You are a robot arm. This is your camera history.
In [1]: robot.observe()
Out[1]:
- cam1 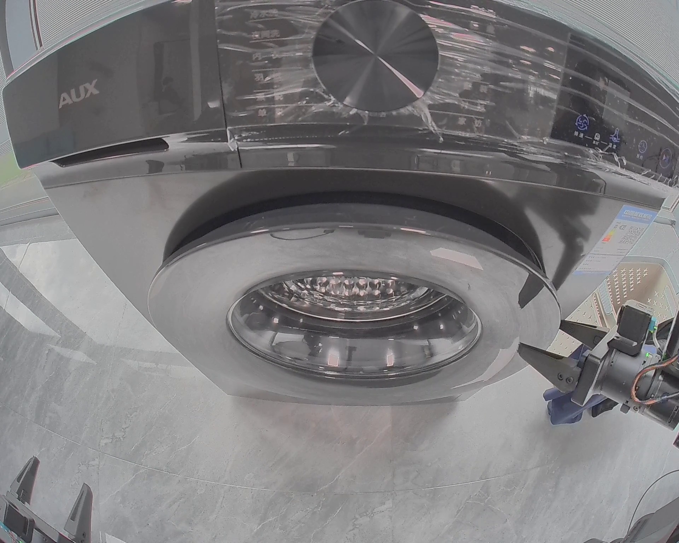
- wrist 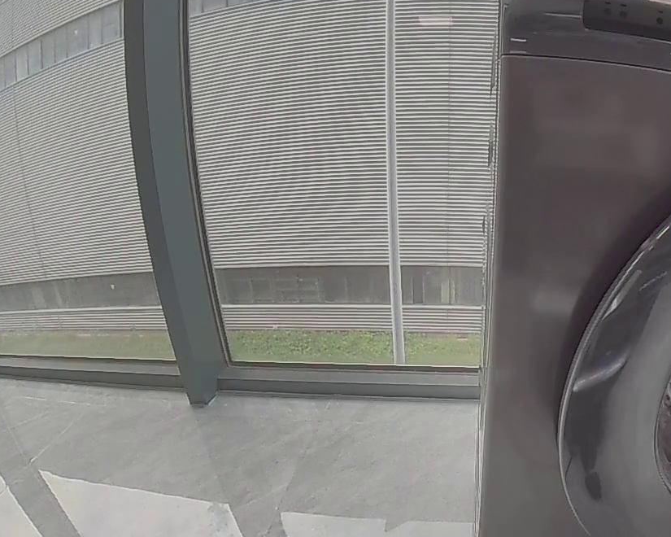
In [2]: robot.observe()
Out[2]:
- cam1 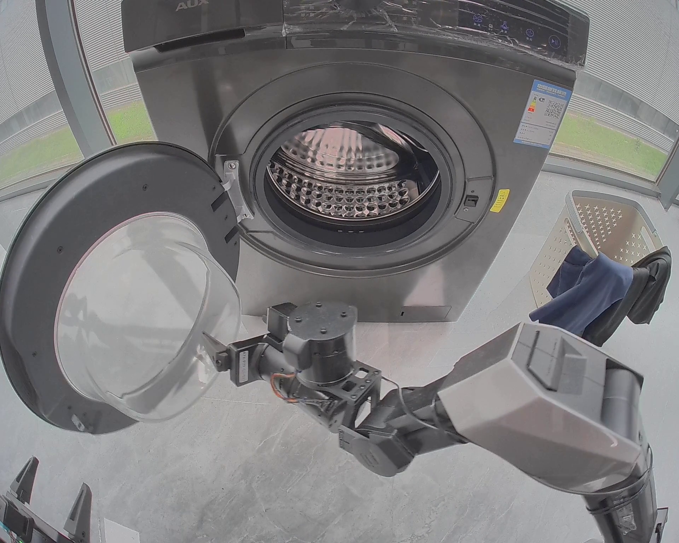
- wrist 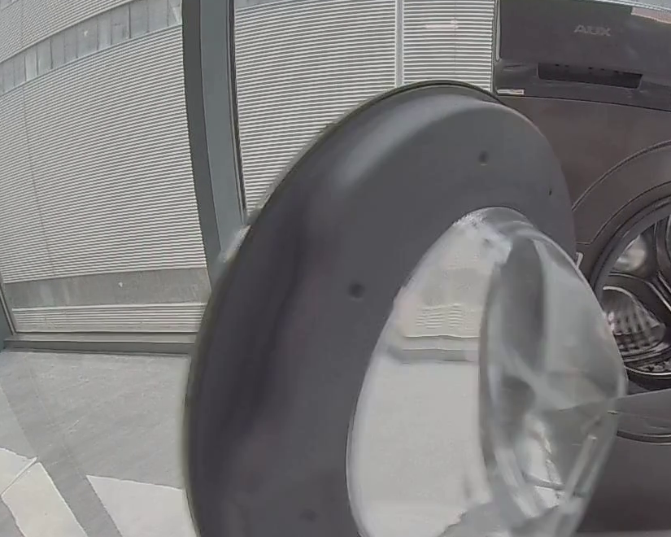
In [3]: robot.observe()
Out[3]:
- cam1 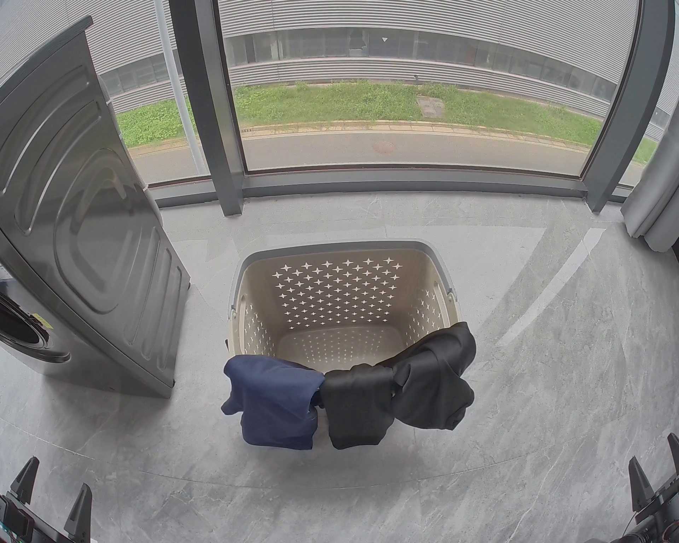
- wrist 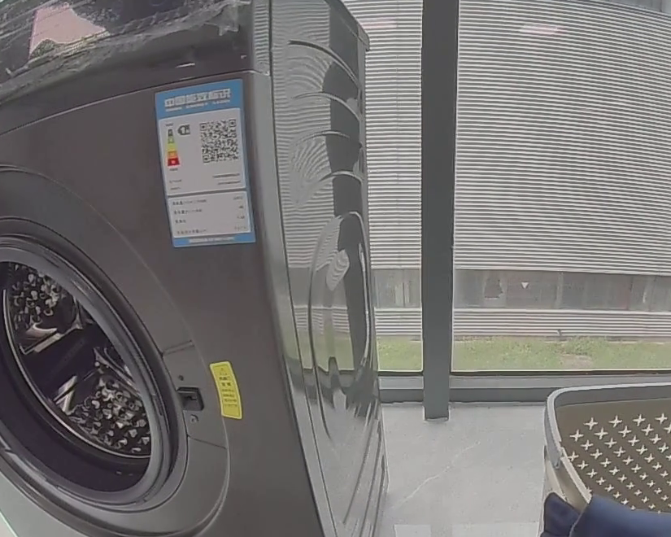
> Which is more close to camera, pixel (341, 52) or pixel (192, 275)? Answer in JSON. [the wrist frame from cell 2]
{"answer": "pixel (341, 52)"}
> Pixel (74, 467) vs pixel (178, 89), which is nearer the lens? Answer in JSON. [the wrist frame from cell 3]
{"answer": "pixel (178, 89)"}
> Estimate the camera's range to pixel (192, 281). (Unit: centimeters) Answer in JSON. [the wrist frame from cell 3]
{"answer_cm": 32.9}
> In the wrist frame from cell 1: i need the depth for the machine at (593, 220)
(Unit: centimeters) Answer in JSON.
{"answer_cm": 25.8}
